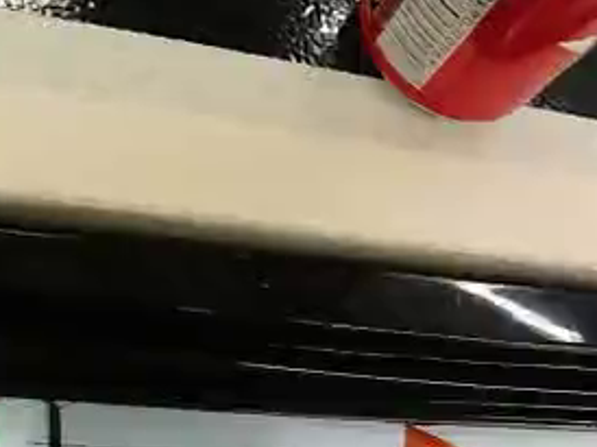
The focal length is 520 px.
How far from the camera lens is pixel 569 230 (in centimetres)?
16.9

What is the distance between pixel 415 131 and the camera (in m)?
0.165

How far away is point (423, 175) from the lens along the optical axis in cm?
15.9

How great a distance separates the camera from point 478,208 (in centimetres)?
16.0

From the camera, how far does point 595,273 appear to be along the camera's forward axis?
168 millimetres

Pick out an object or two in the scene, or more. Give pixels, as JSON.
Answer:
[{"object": "door", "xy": [140, 323]}, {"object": "cream strip", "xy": [31, 103]}]
